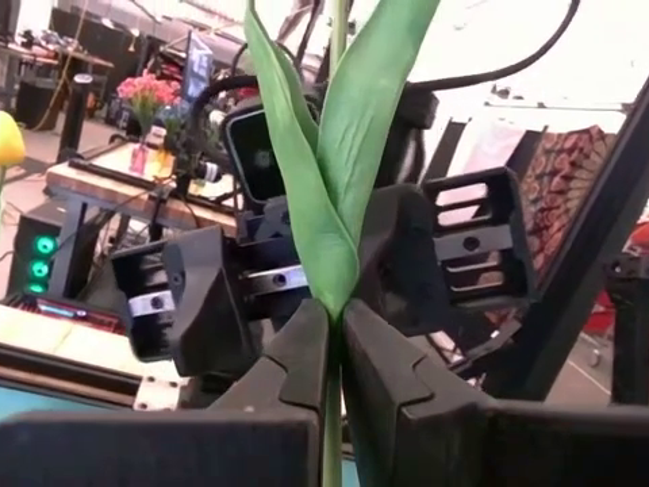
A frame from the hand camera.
Q1. In this picture, how far from the camera is the spot at pixel <68, 35> (cm)? Round it.
A1. 436

Q2. which of the spot at pixel <350, 352> and the spot at pixel <46, 126> does the camera see from farther away
A2. spot at pixel <46, 126>

Q3. Along the viewing direction, how far away is the spot at pixel <283, 417> (cm)? Round it.
A3. 3

Q4. Not the pixel distance, the real one: how far is the spot at pixel <350, 352> from the spot at pixel <283, 417> (cm)? Round it.
A4. 5

Q5. The spot at pixel <465, 142>: how much farther than the spot at pixel <431, 246> (cm)? Round it.
A5. 369

Q6. Say the depth of the spot at pixel <427, 102>. Give it in cm. Round it.
A6. 26

